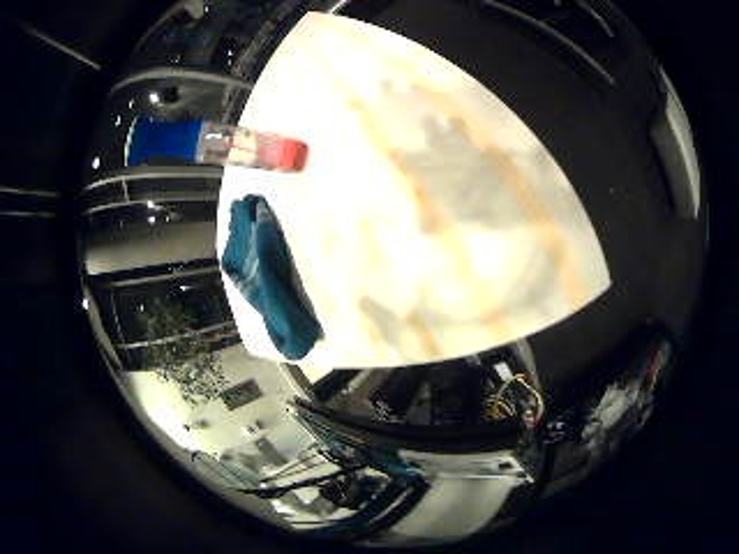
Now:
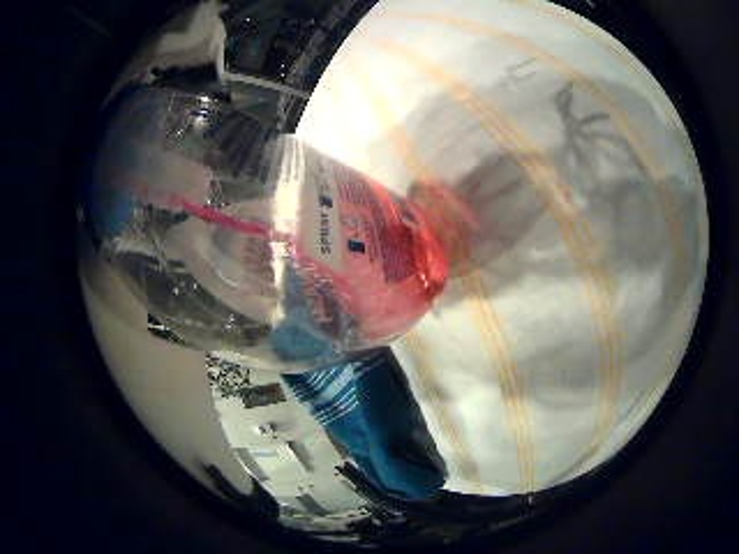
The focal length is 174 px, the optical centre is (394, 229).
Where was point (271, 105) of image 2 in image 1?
[216, 98]
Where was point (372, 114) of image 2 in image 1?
[276, 107]
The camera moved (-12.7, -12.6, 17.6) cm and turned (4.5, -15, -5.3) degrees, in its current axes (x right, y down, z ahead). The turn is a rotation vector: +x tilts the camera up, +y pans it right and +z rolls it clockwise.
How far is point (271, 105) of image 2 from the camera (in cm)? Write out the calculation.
Same point in image 1: (216, 98)
Lens distortion: too large to triangulate
Estimated depth ≈ 197.8 cm
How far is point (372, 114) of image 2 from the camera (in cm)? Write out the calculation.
Same point in image 1: (276, 107)
Lens distortion: too large to triangulate
Estimated depth ≈ 19.2 cm
